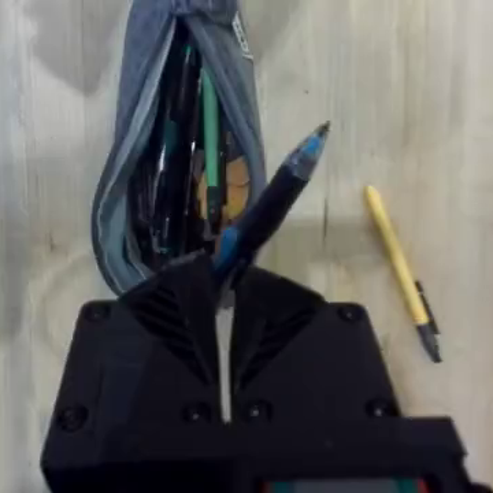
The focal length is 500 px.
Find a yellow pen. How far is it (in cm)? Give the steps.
Location: (400, 269)
Edges: (369, 186), (439, 362)
Apparent size = √((439 − 369)² + (362 − 186)²) = 189 px
Actual size ≈ 14.4 cm
Depth = focal length × actual size ÷ apparent size = 500 × 14.4 ÷ 189 = 38.1 cm
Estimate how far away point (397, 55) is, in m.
0.369
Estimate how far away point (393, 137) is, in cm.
37.4
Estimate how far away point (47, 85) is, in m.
0.374
